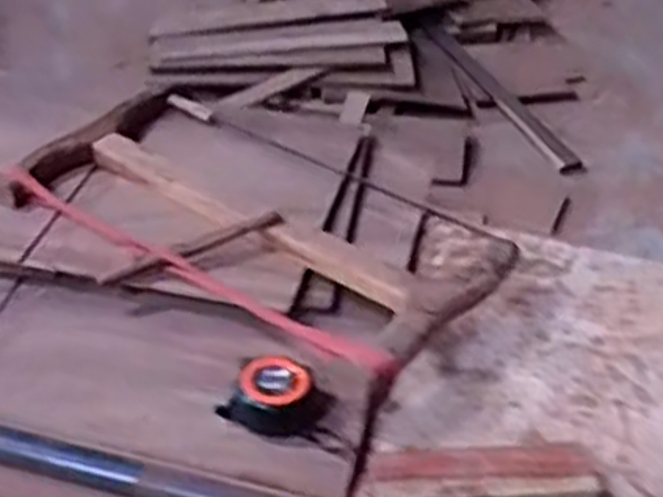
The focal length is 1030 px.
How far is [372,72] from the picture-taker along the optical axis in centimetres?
236.3

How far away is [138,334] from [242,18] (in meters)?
1.600

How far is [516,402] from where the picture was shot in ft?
2.710

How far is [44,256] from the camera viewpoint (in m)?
0.907

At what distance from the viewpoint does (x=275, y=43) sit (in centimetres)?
237.9

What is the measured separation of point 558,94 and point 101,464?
201.7cm

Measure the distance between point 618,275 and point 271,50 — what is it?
1553mm

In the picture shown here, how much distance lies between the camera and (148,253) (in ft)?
2.819

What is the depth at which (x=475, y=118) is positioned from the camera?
2.377 metres

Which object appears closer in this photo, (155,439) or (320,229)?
(155,439)

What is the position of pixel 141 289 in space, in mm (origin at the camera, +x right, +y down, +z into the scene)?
(-166, 36, 891)

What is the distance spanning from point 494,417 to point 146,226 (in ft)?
1.215

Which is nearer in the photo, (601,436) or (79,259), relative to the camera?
(601,436)

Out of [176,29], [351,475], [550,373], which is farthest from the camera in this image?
[176,29]

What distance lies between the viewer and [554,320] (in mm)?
900

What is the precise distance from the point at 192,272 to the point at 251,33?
1.633 m

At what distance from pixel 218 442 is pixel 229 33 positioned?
1749 mm

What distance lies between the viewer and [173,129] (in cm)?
103.4

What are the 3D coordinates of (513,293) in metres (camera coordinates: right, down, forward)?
(0.164, 0.041, 0.930)

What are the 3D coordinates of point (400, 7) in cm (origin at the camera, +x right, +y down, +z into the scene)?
(16.6, -58.1, 248.3)

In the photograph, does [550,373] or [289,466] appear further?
[550,373]

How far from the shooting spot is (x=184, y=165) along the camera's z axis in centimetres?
103.4

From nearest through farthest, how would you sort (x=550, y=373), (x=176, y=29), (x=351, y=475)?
(x=351, y=475) → (x=550, y=373) → (x=176, y=29)
